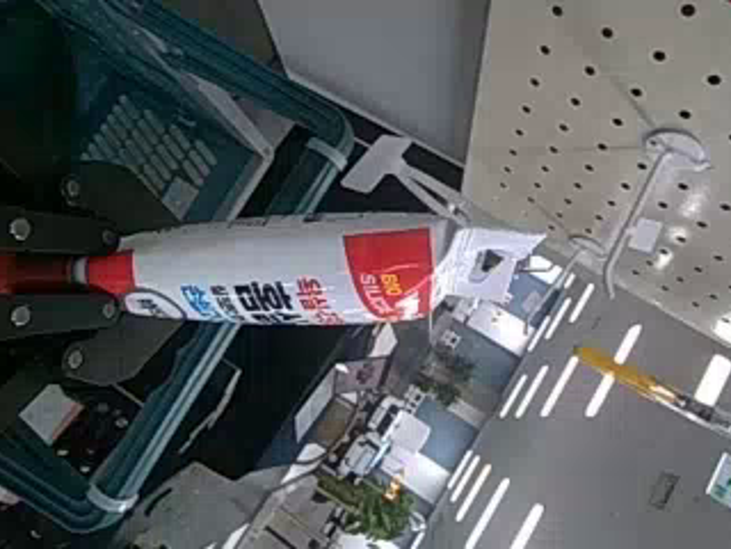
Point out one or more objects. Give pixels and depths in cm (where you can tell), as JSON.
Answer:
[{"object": "tube", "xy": [284, 271]}, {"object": "crate", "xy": [154, 142], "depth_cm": 39.0}]

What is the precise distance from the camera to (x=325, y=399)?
1787 millimetres

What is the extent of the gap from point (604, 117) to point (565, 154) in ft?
0.18

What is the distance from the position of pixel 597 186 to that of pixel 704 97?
0.12 metres

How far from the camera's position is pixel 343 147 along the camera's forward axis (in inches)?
8.18

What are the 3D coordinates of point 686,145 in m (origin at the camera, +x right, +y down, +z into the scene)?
(0.189, -0.076, 0.280)

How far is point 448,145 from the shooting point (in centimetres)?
50.3

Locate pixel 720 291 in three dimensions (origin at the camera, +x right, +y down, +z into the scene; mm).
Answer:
(294, 14, 391)

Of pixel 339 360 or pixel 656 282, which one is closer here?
pixel 656 282

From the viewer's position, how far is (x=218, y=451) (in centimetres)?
147.9

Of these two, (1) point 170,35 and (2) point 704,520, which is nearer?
(1) point 170,35

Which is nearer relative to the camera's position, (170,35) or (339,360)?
(170,35)

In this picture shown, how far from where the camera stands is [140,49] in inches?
10.63

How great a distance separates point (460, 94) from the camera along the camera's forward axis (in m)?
0.42

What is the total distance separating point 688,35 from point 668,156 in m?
0.08

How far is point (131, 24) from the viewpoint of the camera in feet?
0.75

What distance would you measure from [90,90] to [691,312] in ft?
1.80

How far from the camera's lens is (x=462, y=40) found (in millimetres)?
367
